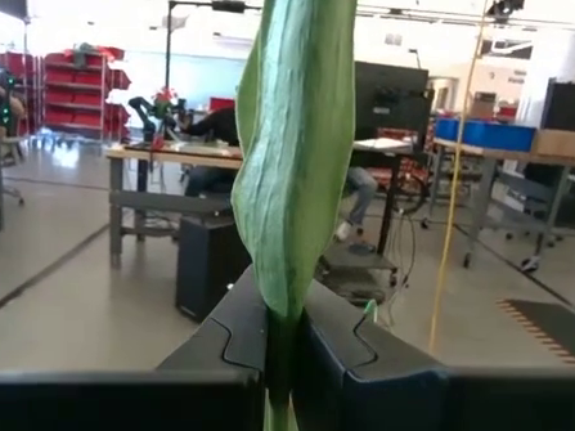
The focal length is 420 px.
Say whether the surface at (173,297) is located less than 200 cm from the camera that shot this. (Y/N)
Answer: N
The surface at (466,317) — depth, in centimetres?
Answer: About 275.1 cm.
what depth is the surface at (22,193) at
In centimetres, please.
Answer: It's roughly 406.4 cm from the lens.
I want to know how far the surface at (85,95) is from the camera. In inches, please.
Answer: It's about 210.0 in away.
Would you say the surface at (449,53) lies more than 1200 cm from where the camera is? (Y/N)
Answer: N
